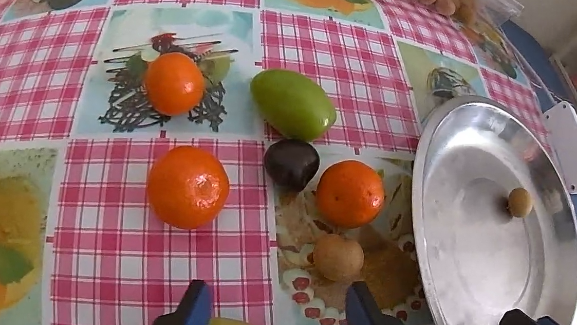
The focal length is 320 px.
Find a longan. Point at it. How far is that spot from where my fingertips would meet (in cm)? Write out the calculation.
Where the fingertips would meet: pixel (274, 286), depth ≈ 13.1 cm
Longan: pixel (338, 257), depth ≈ 15.6 cm
Ahead = object depth - fingertip depth = 15.6 - 13.1 = 2.5 cm
Right of the fingertips ≈ 3.2 cm
Down from the fingertips ≈ -0.8 cm
Total distance = √(ahead² + right² + down²) = √(2.5² + 3.2² + (-0.8)²) = 4.1 cm
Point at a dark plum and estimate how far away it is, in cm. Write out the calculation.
Pixel: (292, 164)
Edges: (269, 146), (311, 180)
Span in pixels = √((311 - 269)² + (180 - 146)²) = 54 px
True span ≈ 3.0 cm
Depth = focal length · true span / span in pixels = 320 · 3.0 / 54 = 17.8 cm
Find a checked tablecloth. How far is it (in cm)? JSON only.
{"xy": [64, 202], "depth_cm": 15.3}
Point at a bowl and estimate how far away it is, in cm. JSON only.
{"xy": [440, 202], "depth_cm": 21.0}
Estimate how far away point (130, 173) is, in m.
0.168
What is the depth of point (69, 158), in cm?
16.1
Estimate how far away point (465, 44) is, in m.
0.287
